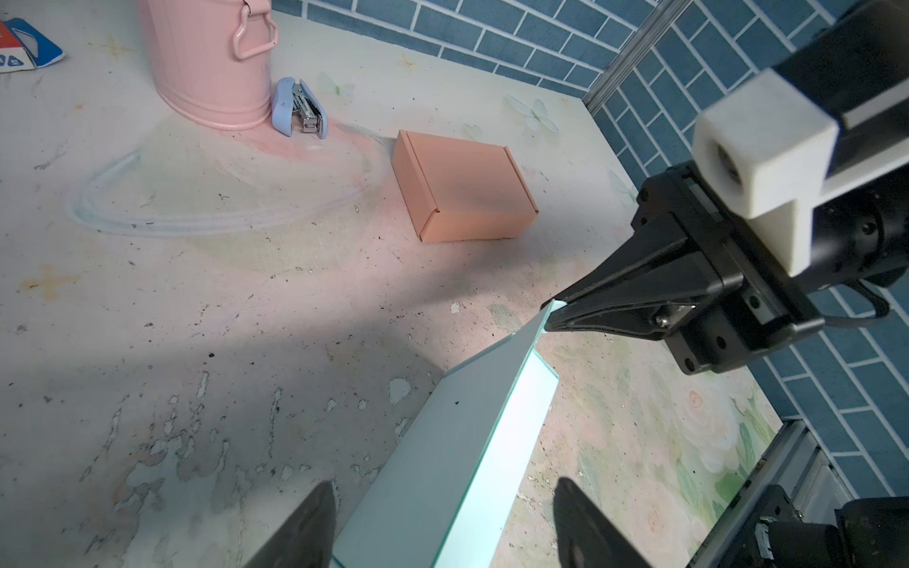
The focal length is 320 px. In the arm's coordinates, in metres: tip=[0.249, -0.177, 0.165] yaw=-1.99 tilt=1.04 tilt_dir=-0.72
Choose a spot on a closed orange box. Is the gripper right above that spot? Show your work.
Closed orange box: at (462, 189)
Spot straight below the gripper: (334, 499)
Offset right in the image ≈ 0.084 m
Offset up in the image ≈ 0.272 m
Image right, in the arm's axes = (cos(yaw), sin(yaw)) = (cos(-1.99), sin(-1.99)) = (-0.407, -0.913)
Image up, in the arm's axes = (-sin(yaw), cos(yaw)) = (0.913, -0.407)
Move = offset right · image right + offset up · image up = 0.084 · (-0.407, -0.913) + 0.272 · (0.913, -0.407) = (0.214, -0.187) m
New position = tip + move = (0.249, -0.177) + (0.214, -0.187) = (0.463, -0.364) m
Length of the move = √(0.214² + (-0.187)²) = 0.284 m
Lined up (within 0.02 m)? 0.284 ≥ 0.02, so no
